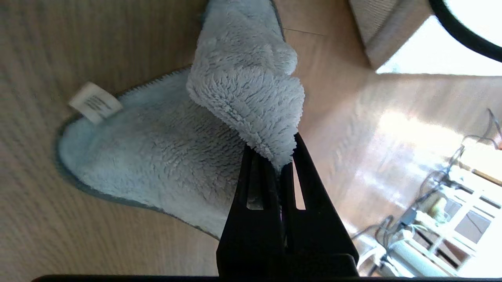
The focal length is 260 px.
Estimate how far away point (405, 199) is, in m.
0.981
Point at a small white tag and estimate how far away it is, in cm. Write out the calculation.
Position in the image: (94, 102)
Endpoints: (86, 117), (106, 91)
Span in the image = sqrt((106 - 86)**2 + (117 - 91)**2) = 33 px
Actual span ~ 2.4 cm
Distance = focal length * actual span / span in the image = 260 * 2.4 / 33 = 18.9 cm
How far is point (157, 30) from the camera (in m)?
0.186
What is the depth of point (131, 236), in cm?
26.3
